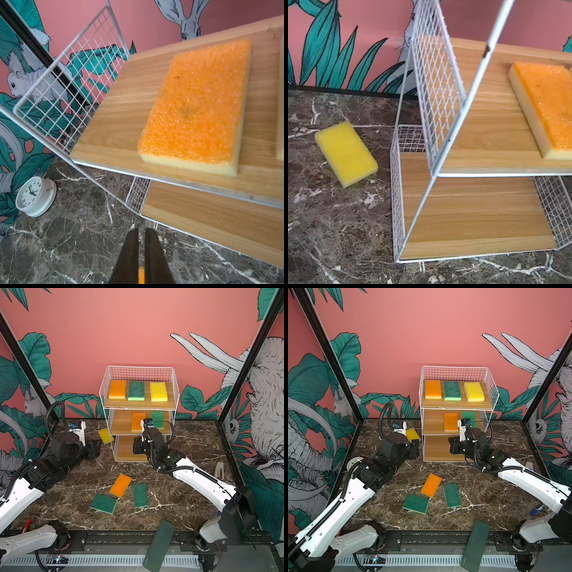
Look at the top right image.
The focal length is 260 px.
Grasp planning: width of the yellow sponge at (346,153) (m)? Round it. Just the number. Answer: 0.07
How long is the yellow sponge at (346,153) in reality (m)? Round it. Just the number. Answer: 0.12
